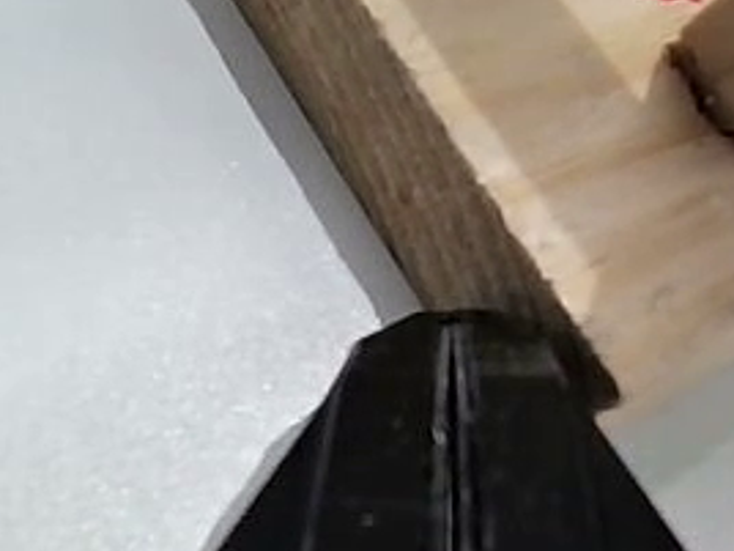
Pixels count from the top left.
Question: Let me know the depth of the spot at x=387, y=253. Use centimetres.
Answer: 11

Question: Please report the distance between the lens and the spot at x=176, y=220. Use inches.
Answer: 4

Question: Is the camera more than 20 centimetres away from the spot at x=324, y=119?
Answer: No

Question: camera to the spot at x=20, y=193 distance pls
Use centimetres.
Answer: 10

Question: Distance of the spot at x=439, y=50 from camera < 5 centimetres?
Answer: No

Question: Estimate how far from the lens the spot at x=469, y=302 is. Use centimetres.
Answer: 10

